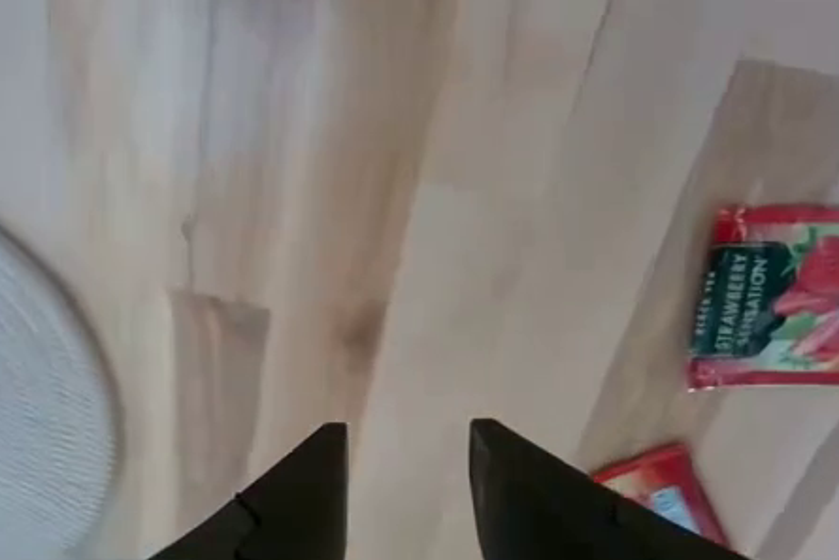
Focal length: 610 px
the red tea sachet at <651, 479> left or right of hand	right
the red strawberry sachet at <819, 276> left or right of hand	right
wrist cam up-down from the tool axis to the red tea sachet at <651, 479>	8.3cm down
forward gap from fingertips along the gripper's axis to the red strawberry sachet at <819, 276>	10.9cm
